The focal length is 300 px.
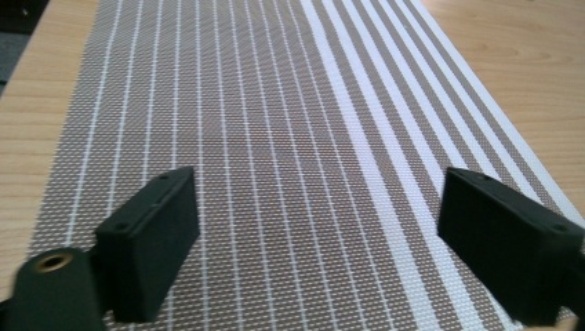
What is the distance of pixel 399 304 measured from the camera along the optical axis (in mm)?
135

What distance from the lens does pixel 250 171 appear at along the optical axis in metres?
0.156

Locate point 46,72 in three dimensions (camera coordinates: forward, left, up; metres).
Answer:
(0.161, 0.133, 0.050)

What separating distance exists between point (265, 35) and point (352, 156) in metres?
0.118

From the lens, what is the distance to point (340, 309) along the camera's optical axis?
12.8 cm

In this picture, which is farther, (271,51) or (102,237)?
(271,51)

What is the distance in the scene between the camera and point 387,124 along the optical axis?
0.201 metres

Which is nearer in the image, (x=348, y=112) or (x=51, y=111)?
(x=51, y=111)

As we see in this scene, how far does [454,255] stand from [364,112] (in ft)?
0.335

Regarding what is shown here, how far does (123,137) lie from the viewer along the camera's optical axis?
0.150 meters

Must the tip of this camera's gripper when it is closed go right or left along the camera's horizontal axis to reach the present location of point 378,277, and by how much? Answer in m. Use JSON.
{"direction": "right", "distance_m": 0.030}

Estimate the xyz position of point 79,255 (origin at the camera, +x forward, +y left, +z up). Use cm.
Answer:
(6.1, 4.4, -1.9)

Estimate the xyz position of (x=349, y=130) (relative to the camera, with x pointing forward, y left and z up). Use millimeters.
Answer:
(189, -37, 22)

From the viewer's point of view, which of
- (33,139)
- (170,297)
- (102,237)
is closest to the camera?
(102,237)

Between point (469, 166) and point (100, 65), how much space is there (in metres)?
0.238

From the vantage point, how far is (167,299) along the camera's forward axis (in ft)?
0.377

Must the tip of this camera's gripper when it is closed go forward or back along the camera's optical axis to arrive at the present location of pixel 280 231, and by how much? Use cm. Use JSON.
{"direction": "forward", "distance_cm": 2.9}

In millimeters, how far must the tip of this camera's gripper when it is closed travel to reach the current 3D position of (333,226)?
45

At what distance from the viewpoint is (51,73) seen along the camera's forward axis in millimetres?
162

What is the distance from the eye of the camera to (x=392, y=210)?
163 mm

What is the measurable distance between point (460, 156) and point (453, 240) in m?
0.131

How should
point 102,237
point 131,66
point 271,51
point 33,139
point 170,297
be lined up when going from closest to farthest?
1. point 102,237
2. point 170,297
3. point 33,139
4. point 131,66
5. point 271,51

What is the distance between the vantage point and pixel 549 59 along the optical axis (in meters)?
0.329

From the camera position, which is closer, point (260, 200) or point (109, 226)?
point (109, 226)

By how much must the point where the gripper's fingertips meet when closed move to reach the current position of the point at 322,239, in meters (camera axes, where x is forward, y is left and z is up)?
(0.031, -0.004, -0.029)

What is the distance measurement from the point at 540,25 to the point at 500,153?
301 mm

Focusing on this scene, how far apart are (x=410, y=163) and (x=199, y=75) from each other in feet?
0.468
